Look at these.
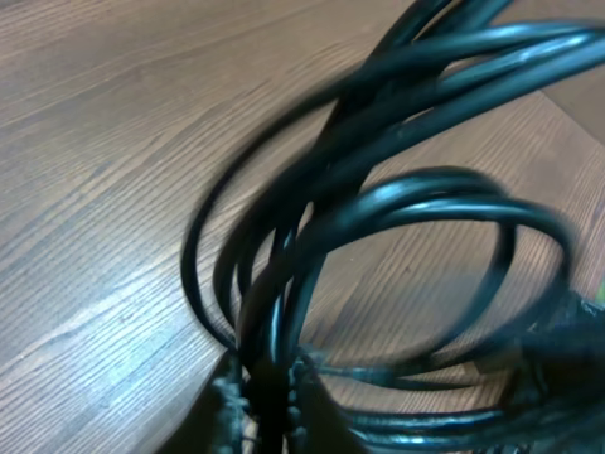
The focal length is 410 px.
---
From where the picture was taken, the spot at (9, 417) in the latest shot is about 304 mm away.
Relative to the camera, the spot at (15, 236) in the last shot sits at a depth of 365 mm.
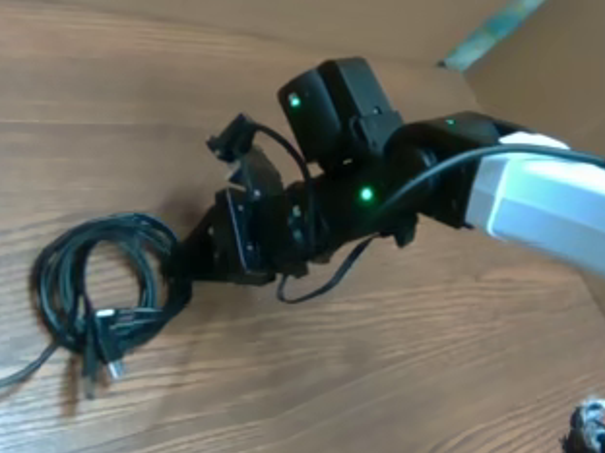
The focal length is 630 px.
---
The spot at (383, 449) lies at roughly 598 mm from the camera.
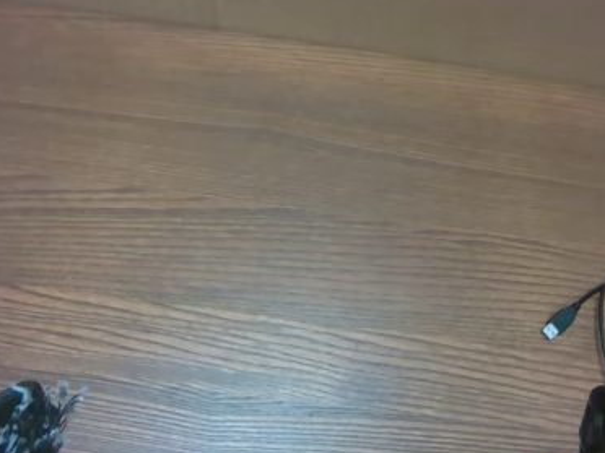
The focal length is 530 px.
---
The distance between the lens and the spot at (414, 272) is 524 mm.
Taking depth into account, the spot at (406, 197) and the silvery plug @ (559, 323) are 200 mm apart.
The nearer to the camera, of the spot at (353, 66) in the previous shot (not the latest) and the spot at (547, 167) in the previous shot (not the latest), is the spot at (547, 167) in the previous shot (not the latest).
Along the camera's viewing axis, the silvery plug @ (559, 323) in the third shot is 500 mm out.
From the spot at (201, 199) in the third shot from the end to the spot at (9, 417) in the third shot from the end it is 263 mm.
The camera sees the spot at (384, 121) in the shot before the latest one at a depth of 449 mm.
